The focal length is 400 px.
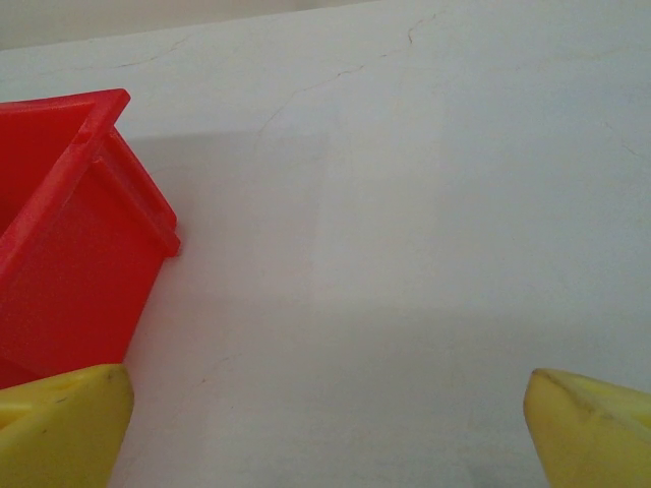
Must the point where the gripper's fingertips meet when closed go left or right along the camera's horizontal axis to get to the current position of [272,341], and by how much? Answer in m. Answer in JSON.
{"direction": "left", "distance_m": 0.024}

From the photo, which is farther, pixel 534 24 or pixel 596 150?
pixel 534 24

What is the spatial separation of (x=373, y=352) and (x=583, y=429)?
3.69 inches

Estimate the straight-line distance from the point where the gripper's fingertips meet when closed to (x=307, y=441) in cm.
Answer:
6.6

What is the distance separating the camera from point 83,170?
0.147m

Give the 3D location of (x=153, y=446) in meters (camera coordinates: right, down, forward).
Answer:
(-0.067, 0.079, 0.155)

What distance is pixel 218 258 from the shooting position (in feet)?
0.681

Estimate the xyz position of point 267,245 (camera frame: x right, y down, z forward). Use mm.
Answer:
(-29, 1, 207)

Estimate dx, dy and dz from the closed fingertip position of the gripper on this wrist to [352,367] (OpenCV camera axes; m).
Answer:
(0.010, 0.016, 0.067)

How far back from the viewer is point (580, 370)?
146mm

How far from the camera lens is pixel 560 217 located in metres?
0.189

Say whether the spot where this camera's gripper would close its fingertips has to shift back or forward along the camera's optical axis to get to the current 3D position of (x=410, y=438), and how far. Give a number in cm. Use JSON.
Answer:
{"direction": "forward", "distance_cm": 4.8}

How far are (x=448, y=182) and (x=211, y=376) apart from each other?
0.498ft

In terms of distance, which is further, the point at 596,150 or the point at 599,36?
the point at 599,36

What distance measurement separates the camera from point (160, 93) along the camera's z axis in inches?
12.75

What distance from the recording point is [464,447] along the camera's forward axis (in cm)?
13.7

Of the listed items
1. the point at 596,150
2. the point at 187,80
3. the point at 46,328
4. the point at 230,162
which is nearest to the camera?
the point at 46,328

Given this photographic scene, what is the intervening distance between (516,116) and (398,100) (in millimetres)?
74

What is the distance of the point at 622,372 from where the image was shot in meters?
0.143

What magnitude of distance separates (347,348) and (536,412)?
0.086m

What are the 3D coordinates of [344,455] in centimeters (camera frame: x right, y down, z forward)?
(0.7, 7.6, 14.2)

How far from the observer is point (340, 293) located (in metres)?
0.183

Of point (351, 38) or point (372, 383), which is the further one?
point (351, 38)

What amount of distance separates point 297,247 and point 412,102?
0.434ft

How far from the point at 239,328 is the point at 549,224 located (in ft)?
0.499

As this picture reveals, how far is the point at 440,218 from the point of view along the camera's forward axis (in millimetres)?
200

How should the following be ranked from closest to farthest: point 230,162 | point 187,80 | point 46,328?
point 46,328 < point 230,162 < point 187,80
